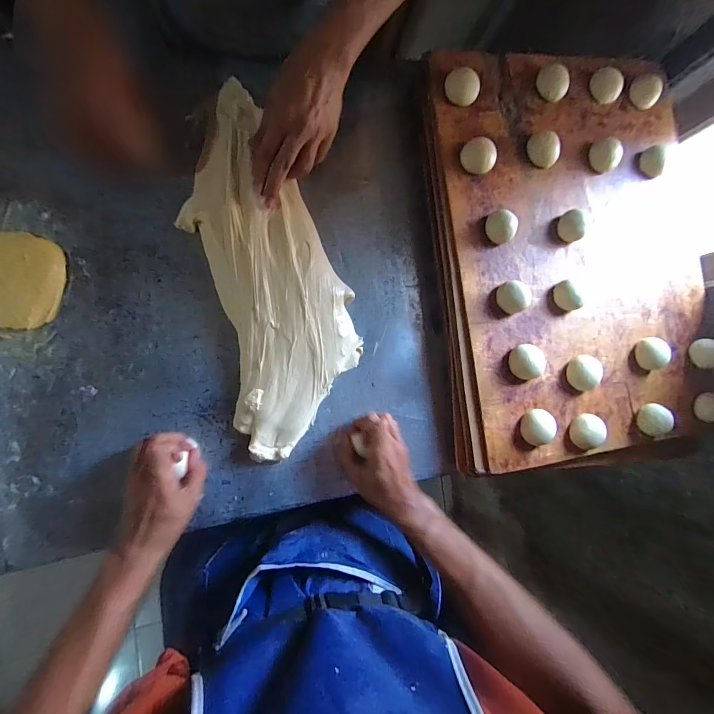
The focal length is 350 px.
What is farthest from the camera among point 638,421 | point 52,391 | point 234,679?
point 638,421

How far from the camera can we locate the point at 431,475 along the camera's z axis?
50.5 cm

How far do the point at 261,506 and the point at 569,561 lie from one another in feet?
3.068

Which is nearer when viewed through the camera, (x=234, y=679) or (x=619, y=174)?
(x=234, y=679)

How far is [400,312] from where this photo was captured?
0.506 metres

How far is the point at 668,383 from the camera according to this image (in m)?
0.555

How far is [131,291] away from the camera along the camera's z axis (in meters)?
0.426

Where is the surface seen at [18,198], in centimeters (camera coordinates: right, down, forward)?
(-41.1, -19.3, 40.8)

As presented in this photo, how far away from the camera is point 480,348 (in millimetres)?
480

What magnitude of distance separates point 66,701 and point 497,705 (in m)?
0.353

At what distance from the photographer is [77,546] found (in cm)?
38.6

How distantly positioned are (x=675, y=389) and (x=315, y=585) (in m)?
0.606

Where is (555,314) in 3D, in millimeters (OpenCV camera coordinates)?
(288, -63, 516)

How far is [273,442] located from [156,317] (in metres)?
0.216

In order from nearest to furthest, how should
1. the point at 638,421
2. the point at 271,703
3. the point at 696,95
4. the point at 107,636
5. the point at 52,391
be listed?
the point at 271,703
the point at 107,636
the point at 52,391
the point at 638,421
the point at 696,95

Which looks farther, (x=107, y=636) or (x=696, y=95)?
(x=696, y=95)

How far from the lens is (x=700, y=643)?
69.5 cm

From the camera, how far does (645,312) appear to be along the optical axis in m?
0.551

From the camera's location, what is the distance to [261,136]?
420mm

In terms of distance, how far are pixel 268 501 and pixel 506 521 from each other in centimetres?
99.2

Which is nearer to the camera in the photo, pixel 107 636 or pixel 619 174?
pixel 107 636

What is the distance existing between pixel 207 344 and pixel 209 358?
0.018 metres

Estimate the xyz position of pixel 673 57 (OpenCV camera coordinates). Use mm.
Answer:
(543, -515, 617)
